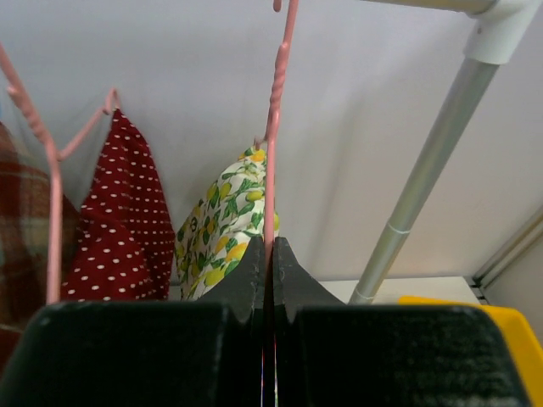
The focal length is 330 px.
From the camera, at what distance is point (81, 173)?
416 millimetres

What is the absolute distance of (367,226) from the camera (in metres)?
0.58

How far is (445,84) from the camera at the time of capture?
0.41m

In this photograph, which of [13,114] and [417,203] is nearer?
[417,203]

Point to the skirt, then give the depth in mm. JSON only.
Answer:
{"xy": [225, 225], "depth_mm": 310}

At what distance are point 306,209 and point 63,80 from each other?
14.05 inches

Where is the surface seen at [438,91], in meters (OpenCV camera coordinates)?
(0.204, -0.139, 0.413)

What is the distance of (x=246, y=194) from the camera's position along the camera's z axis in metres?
0.31

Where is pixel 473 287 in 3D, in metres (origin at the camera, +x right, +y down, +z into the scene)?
(0.452, 0.197, 0.748)

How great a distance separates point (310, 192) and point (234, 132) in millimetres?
157

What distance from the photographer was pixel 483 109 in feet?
1.45

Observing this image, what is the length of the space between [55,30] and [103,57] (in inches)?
1.68

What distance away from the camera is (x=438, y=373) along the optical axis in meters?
0.03

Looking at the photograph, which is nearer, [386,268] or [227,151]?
[386,268]

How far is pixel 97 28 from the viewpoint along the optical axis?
31.0 cm

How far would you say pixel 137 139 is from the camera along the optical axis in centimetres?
37.9

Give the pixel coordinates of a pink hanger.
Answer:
[273, 128]

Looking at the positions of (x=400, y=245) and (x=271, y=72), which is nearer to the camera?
(x=400, y=245)

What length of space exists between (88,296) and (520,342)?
2.318ft
